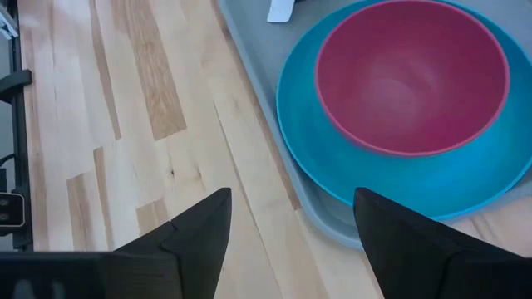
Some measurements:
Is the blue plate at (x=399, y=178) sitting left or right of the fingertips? Right
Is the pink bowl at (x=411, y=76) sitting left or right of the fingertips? Right
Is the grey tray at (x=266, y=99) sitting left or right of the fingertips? Left
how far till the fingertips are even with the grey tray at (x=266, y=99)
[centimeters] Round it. ~22 centimeters
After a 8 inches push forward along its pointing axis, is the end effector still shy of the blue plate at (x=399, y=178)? Nope
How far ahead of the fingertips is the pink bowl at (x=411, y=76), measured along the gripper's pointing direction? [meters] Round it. ~0.20 meters
